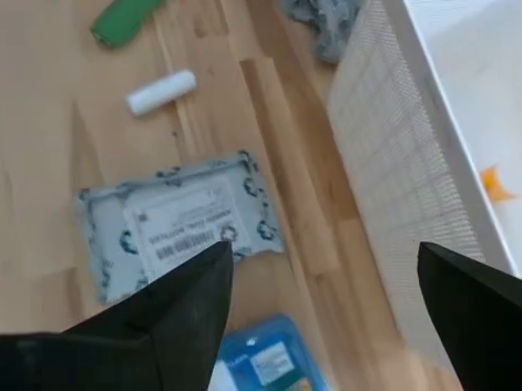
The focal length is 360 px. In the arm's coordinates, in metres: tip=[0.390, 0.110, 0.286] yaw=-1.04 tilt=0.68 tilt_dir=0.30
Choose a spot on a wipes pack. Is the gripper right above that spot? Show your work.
Wipes pack: at (181, 225)
Going straight down, the gripper lands at: (258, 289)
Offset right in the image ~ -0.080 m
Offset up in the image ~ 0.056 m
Image right, in the arm's axes = (cos(yaw), sin(yaw)) = (cos(-1.04), sin(-1.04)) = (0.506, -0.862)
Image up, in the arm's axes = (-sin(yaw), cos(yaw)) = (0.862, 0.506)
Move = offset right * image right + offset up * image up = -0.080 * (0.506, -0.862) + 0.056 * (0.862, 0.506) = (0.008, 0.097) m
Target = tip + move = (0.390, 0.110) + (0.008, 0.097) = (0.398, 0.207) m
Distance to move = sqrt(0.008**2 + 0.097**2) = 0.097 m
Lined up (within 0.02 m)? 0.097 >= 0.02, so no
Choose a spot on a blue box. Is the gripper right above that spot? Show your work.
Blue box: at (267, 359)
Going straight down, the gripper lands at: (258, 289)
Offset right in the image ~ 0.008 m
Offset up in the image ~ -0.065 m
Image right, in the arm's axes = (cos(yaw), sin(yaw)) = (cos(-1.04), sin(-1.04)) = (0.506, -0.862)
Image up, in the arm's axes = (-sin(yaw), cos(yaw)) = (0.862, 0.506)
Move = offset right * image right + offset up * image up = 0.008 * (0.506, -0.862) + (-0.065) * (0.862, 0.506) = (-0.052, -0.040) m
Target = tip + move = (0.390, 0.110) + (-0.052, -0.040) = (0.338, 0.070) m
Distance to move = sqrt((-0.052)**2 + (-0.040)**2) = 0.066 m
Lined up (within 0.02 m)? 0.066 >= 0.02, so no
